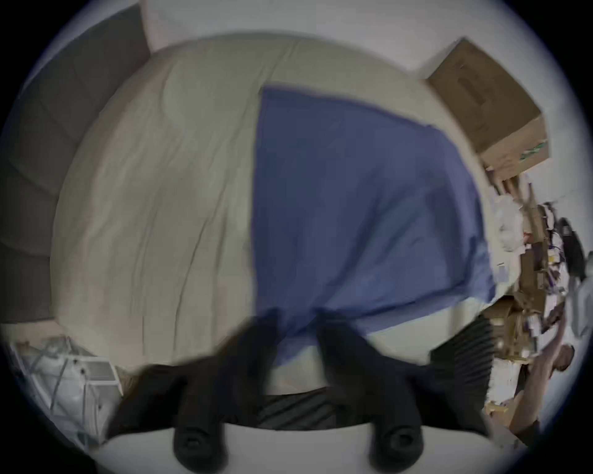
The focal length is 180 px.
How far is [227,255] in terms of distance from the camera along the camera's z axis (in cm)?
20.2

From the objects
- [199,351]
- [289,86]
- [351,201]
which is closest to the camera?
[199,351]

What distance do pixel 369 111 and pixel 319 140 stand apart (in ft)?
0.61

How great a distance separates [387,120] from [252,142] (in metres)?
0.31

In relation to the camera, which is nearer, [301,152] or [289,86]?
[301,152]

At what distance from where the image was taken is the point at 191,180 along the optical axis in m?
0.21

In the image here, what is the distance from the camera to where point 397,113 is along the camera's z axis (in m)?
0.34

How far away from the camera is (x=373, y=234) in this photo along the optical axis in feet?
0.77

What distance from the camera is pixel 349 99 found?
31.1 centimetres

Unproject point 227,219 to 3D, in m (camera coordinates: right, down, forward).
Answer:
(-0.088, -0.024, 0.210)

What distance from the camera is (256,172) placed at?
0.23 meters

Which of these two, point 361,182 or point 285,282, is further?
point 361,182

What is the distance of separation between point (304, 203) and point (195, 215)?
14.5 centimetres

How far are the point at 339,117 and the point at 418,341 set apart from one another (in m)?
0.45

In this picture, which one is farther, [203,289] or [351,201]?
[351,201]

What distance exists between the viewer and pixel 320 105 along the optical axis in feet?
0.94

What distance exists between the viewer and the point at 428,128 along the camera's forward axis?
0.34m

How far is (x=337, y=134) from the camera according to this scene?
0.27 meters

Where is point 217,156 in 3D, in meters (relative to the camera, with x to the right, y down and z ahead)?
(-0.117, -0.121, 0.226)

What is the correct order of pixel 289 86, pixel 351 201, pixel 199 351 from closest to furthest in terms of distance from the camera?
pixel 199 351 → pixel 351 201 → pixel 289 86

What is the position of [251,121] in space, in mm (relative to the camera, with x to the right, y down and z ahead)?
(-77, -198, 249)

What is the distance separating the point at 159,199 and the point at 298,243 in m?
0.21

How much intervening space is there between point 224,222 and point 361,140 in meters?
0.27
